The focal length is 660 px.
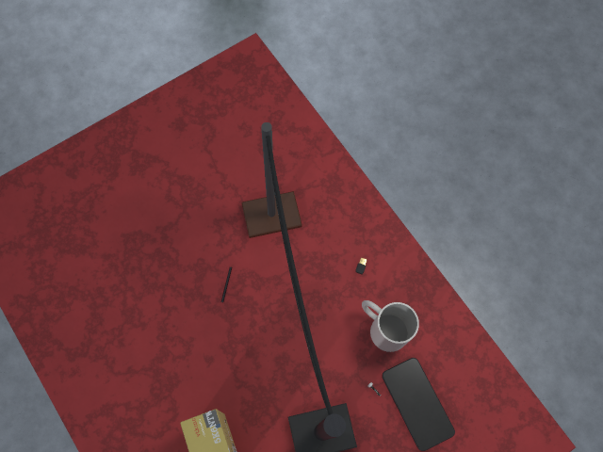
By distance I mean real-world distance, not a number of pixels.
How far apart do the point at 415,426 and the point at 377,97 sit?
1298 mm

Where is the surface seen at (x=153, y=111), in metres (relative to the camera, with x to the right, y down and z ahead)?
(-0.315, -0.243, 1.393)

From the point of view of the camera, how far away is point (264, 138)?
982 millimetres

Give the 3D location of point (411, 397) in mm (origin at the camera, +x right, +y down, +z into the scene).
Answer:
(201, 314, 1205)

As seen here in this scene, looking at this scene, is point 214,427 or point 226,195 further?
point 226,195

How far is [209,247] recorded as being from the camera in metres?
1.298

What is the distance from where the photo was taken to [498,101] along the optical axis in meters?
2.220

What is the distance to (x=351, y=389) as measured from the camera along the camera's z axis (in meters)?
1.216

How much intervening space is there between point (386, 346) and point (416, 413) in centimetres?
13.6

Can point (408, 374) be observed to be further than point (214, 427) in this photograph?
Yes

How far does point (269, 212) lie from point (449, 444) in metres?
0.543

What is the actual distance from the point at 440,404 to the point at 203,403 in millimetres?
432

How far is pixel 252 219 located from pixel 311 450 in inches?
17.62

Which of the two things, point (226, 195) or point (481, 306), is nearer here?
point (226, 195)

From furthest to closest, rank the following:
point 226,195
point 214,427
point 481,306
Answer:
point 481,306
point 226,195
point 214,427

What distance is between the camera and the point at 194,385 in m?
1.211

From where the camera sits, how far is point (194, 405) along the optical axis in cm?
120.0

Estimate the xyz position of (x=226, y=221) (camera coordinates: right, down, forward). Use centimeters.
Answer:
(-15.0, -0.9, 131.6)

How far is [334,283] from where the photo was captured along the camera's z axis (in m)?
1.280

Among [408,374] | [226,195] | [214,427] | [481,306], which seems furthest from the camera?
[481,306]

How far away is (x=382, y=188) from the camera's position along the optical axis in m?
2.107

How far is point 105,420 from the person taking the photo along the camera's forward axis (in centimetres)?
118.7

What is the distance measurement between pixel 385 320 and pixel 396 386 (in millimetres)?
124
